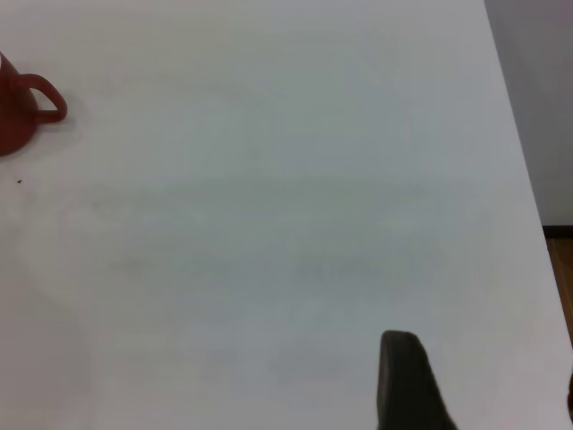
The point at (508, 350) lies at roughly 497 millimeters from the camera.
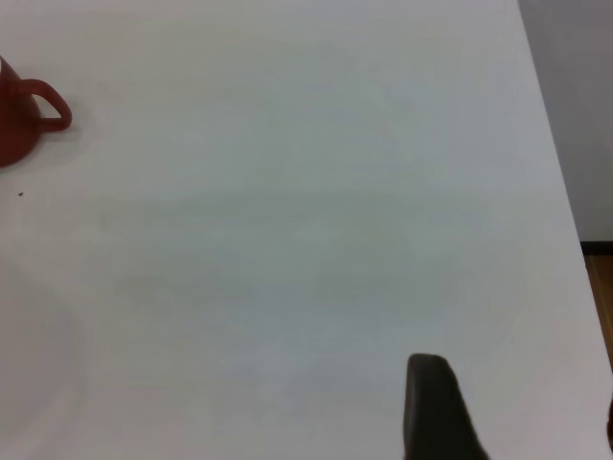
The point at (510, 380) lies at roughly 493 millimeters from the camera.
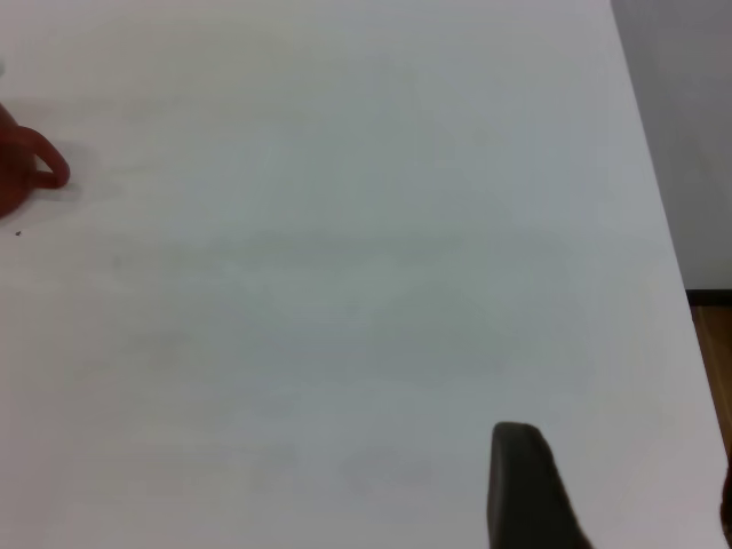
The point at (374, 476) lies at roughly 480 millimeters from the camera.
